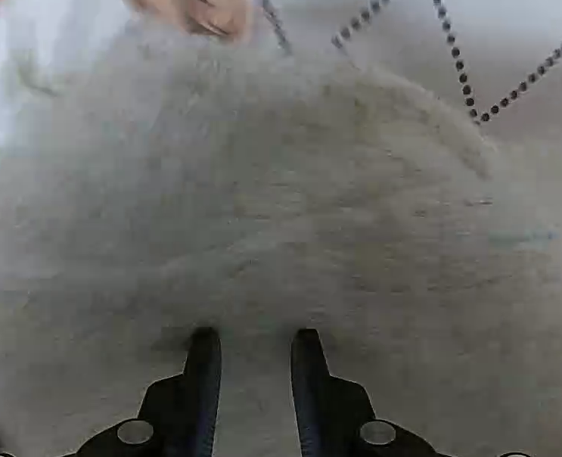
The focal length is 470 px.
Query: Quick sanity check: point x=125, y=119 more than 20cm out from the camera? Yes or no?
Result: no
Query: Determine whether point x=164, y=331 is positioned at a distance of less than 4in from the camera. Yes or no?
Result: no
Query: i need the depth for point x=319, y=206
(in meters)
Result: 0.132m
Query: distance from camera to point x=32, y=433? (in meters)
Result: 0.160m
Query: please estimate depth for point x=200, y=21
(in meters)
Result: 0.146m
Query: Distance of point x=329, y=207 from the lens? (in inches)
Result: 5.2in
